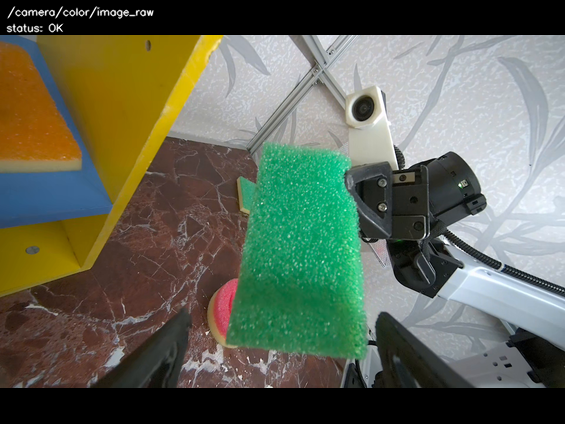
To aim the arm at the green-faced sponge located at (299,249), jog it 1.1 centimeters right and 2.2 centimeters up.
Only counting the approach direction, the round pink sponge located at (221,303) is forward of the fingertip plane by 16.9 centimeters.
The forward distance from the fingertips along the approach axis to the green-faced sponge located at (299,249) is 2.6 centimeters.
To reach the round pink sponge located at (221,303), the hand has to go left.
